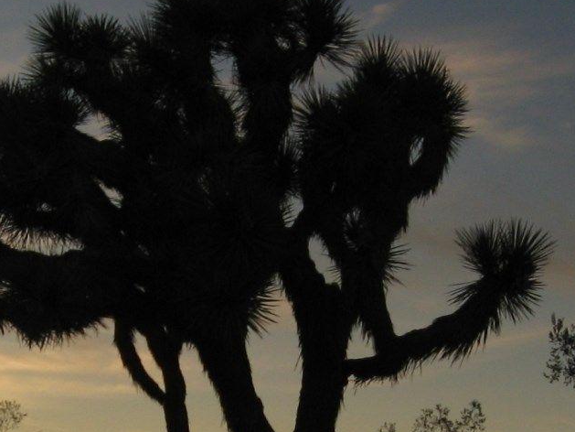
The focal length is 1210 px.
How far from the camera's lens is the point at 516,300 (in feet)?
42.9

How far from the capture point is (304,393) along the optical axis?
12812 millimetres

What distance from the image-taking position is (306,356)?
12899 mm

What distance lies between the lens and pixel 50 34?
1513 cm

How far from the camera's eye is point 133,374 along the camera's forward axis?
16685mm

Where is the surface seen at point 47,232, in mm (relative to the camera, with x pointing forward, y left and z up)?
(14185, 2862, -185)

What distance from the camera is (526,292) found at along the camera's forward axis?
13.1 m

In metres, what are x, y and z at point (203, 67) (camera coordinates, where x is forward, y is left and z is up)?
(13.74, 0.96, 1.68)

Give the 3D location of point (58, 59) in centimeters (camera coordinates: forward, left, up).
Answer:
(1496, 286, 195)

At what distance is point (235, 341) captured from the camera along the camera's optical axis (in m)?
12.6

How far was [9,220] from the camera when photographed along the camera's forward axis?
14.3 m

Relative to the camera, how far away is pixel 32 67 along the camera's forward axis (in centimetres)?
1497
